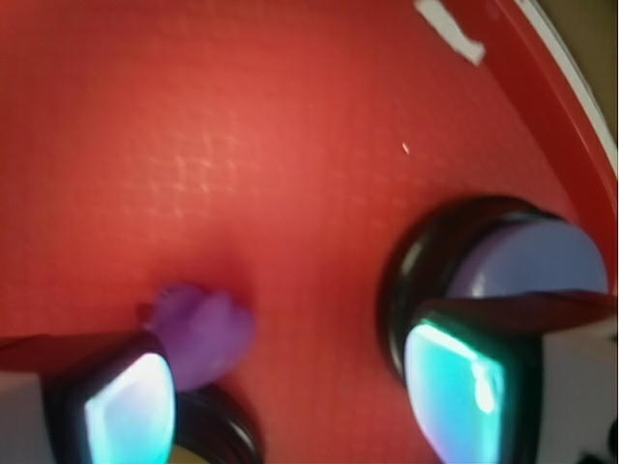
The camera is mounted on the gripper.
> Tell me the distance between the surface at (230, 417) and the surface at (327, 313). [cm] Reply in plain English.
The vector from the surface at (230, 417) to the surface at (327, 313) has a length of 4.7 centimetres.
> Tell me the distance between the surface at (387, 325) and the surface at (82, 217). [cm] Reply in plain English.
The vector from the surface at (387, 325) to the surface at (82, 217) has a length of 11.0 centimetres.
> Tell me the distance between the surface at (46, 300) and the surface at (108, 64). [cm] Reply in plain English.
The vector from the surface at (46, 300) to the surface at (108, 64) has a length of 7.8 centimetres.
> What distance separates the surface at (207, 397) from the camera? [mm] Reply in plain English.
The surface at (207, 397) has a depth from the camera of 98 millimetres.
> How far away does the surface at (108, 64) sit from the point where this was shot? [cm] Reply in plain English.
The surface at (108, 64) is at a depth of 9.6 centimetres.
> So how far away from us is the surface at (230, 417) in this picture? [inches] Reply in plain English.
The surface at (230, 417) appears at a camera distance of 3.9 inches.
